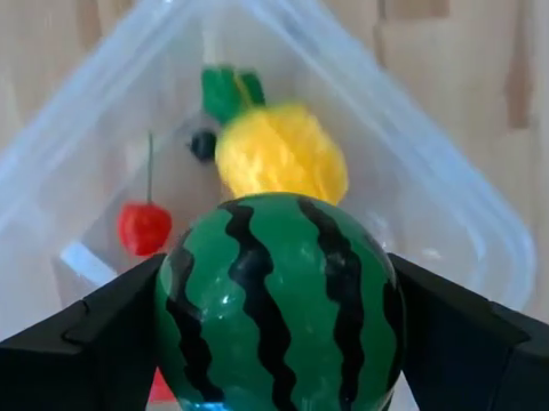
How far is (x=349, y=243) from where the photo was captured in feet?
0.255

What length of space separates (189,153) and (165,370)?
0.126 m

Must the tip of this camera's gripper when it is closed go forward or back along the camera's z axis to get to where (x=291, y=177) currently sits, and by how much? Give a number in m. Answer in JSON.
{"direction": "forward", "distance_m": 0.030}

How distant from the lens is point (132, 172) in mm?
182

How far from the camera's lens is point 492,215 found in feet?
0.737

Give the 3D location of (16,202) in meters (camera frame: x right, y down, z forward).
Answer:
(-0.125, -0.001, 0.170)

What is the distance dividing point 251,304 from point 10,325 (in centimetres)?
16.9

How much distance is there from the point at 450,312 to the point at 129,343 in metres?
0.066

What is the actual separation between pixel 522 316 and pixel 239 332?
54mm

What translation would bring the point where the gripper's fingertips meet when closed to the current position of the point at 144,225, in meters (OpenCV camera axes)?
(-0.063, -0.011, 0.059)

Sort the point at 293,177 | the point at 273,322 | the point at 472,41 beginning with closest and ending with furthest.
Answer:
the point at 273,322 → the point at 293,177 → the point at 472,41

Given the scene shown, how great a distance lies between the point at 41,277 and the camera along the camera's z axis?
17.5cm

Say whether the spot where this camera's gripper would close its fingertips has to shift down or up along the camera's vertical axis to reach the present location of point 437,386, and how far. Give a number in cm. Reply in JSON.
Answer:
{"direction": "down", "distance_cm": 1.9}

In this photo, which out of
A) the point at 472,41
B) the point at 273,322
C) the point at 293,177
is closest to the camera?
the point at 273,322

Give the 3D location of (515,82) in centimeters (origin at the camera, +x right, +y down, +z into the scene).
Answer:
(13.6, -7.0, 22.0)

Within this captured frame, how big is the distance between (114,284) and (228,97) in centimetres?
10.2

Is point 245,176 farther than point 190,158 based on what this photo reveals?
No

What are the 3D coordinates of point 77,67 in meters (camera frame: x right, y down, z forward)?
(-0.094, -0.066, 0.170)

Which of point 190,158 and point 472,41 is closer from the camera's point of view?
point 190,158

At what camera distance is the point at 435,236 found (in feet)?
0.720

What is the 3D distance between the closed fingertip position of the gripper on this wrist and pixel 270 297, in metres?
0.040

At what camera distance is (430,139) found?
0.213 m

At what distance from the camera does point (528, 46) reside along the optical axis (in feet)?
0.719

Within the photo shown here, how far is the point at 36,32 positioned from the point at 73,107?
3.7 cm

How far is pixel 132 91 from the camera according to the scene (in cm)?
17.7

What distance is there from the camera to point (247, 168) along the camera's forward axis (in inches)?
5.62
